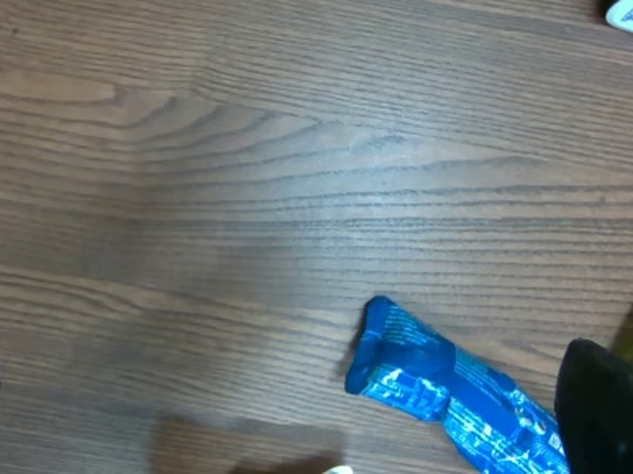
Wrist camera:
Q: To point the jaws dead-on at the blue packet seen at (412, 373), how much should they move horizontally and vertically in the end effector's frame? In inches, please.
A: Right by 3.3 in, down by 6.5 in
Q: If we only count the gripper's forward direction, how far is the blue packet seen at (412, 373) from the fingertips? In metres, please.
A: Around 0.158 m
